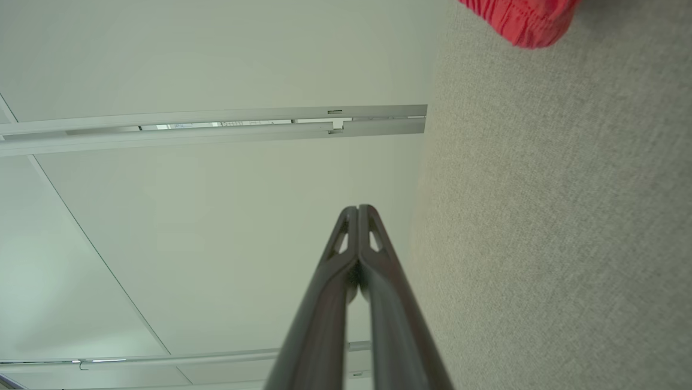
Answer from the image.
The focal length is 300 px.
1. How far is the point at x=573, y=281 away from the point at x=73, y=190? [centimetres] Just the number.
100.9
2. What is the distance between the point at x=38, y=171 and the point at x=248, y=197, measured point to point? [centimetres] Just the number.
50.8
3. Give me the range from the camera to the point at x=573, y=281. [centimetres] Just the number.
15.7
4. What's the straight distance from the point at x=664, y=107 over to the point at x=603, y=218? [centimetres] Just the number.
5.4
5. Give me the depth of the point at x=99, y=346. [centimetres] Just the number.
112.0
6. How do the point at x=73, y=190 and the point at x=664, y=107 compare, which is closer to the camera?
point at x=664, y=107
7. Is it the point at x=38, y=171 or the point at x=603, y=218 that's closer to the camera?
point at x=603, y=218
